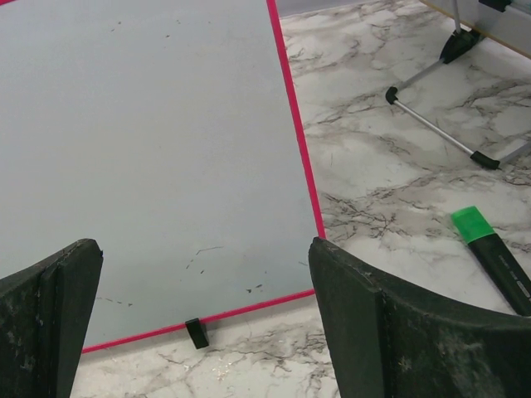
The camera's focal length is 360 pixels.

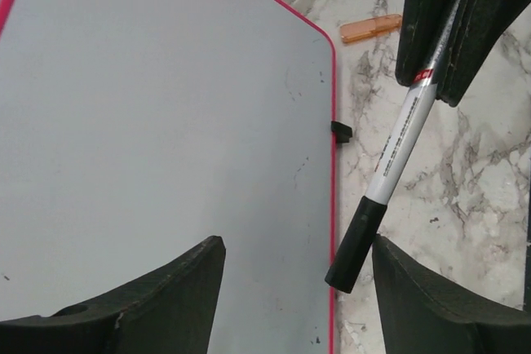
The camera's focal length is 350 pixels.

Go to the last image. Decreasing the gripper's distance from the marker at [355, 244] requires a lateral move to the right.
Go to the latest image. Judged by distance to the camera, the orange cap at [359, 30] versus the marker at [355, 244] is farther.
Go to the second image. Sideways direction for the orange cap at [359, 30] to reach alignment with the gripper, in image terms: left.
